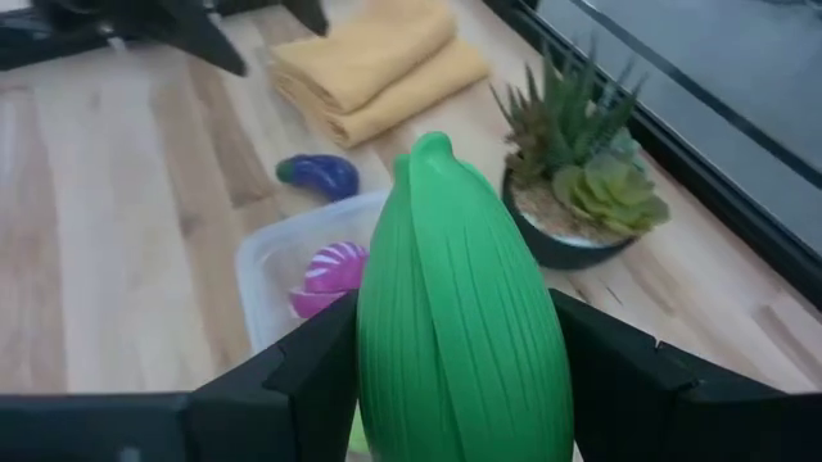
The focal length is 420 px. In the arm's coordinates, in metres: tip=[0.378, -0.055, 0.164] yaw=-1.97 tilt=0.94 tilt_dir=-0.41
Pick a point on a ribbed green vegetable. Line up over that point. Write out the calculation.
Ribbed green vegetable: at (457, 320)
Going straight down, the gripper lands at: (452, 305)
Gap right in the image ≈ -0.003 m
Gap up in the image ≈ -0.015 m
Image right, in the arm's axes = (cos(yaw), sin(yaw)) = (cos(-1.97), sin(-1.97)) = (-0.389, -0.921)
Image up, in the arm's axes = (-sin(yaw), cos(yaw)) = (0.921, -0.389)
Move = gap right × image right + gap up × image up = -0.003 × (-0.389, -0.921) + (-0.015) × (0.921, -0.389) = (-0.013, 0.009) m
New position = tip + move = (0.378, -0.055) + (-0.013, 0.009) = (0.365, -0.046) m
Distance to move = √((-0.013)² + 0.009²) = 0.016 m
Already lined up (within 0.02 m)? 0.016 < 0.02, so yes
